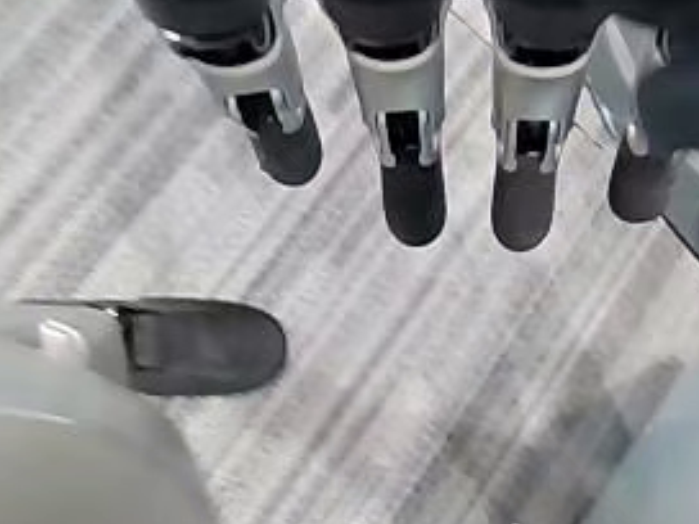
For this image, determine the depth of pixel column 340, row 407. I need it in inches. 22.6
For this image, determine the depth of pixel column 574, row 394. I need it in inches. 23.9
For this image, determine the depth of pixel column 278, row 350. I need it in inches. 22.0
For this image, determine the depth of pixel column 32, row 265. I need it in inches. 21.8
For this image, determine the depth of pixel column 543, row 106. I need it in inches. 5.3
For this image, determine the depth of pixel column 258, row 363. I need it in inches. 21.6
